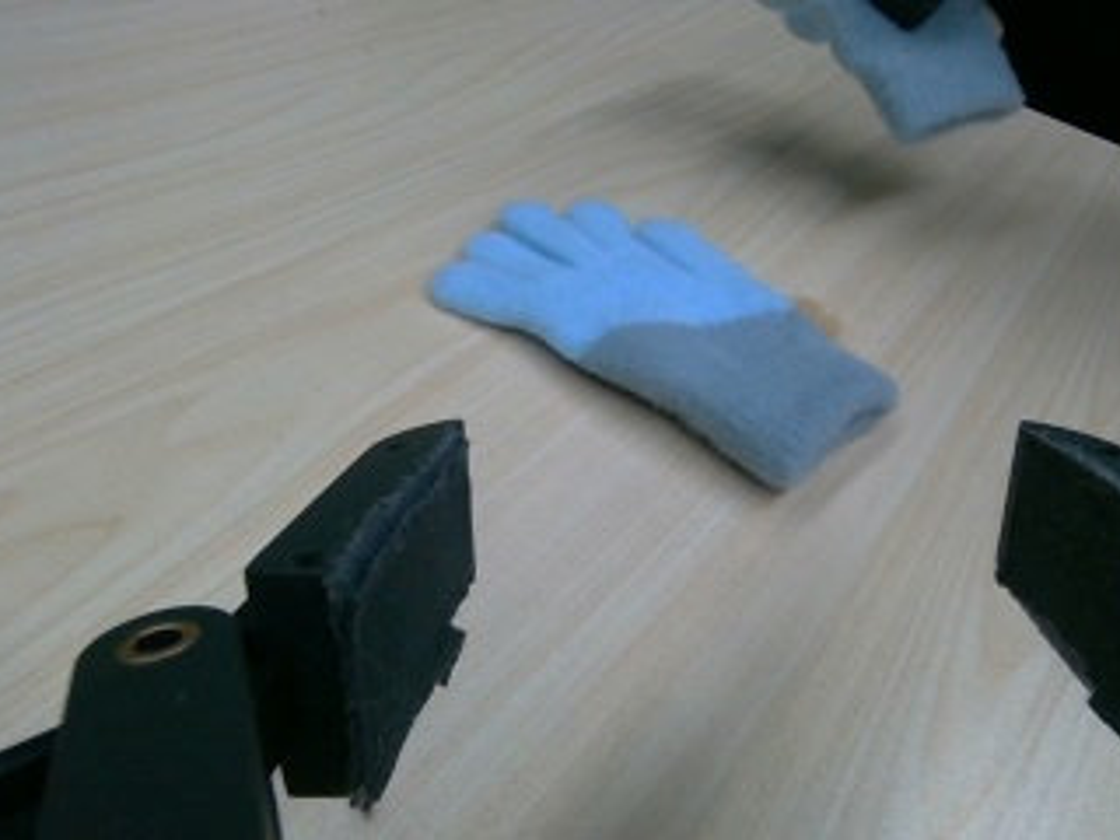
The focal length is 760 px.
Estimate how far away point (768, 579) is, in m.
0.177
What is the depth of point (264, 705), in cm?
6.3
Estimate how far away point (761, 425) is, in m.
0.186
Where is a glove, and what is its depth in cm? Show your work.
Position in the image: (628, 295)
Endpoints: (497, 230), (863, 428)
Apparent span = √((863 - 497)² + (428 - 230)²) = 416 px
Actual span ≈ 13.0 cm
Distance from the camera = focal length · actual span / apparent span = 760 · 13.0 / 416 = 23.8 cm
